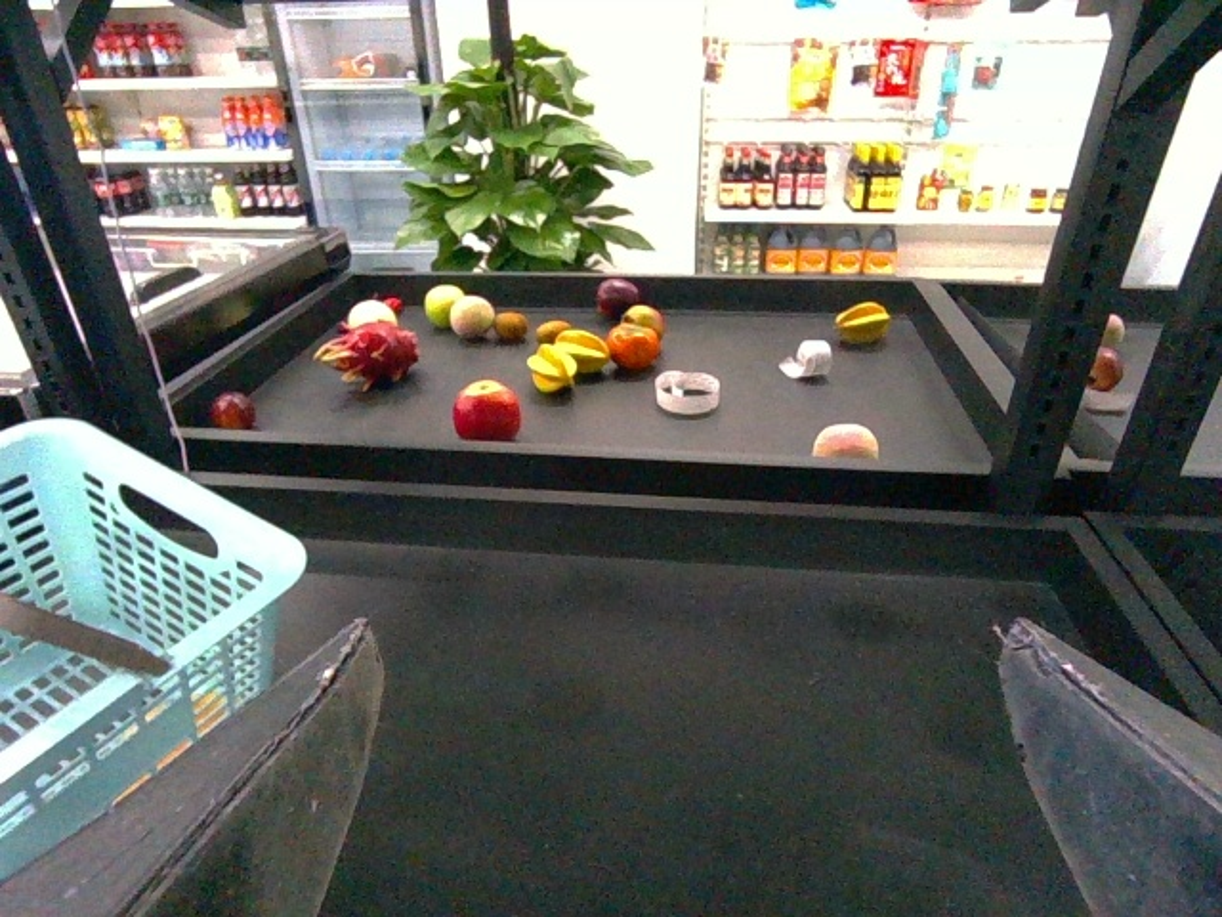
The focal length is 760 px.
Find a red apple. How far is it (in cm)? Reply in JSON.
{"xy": [485, 405], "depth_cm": 103.6}
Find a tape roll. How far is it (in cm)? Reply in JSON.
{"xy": [684, 392], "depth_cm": 117.6}
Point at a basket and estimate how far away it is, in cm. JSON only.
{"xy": [90, 730], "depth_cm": 39.4}
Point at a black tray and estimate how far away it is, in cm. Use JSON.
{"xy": [663, 705], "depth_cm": 65.5}
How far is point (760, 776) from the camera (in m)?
0.594
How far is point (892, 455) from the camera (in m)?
1.010
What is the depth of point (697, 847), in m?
0.545
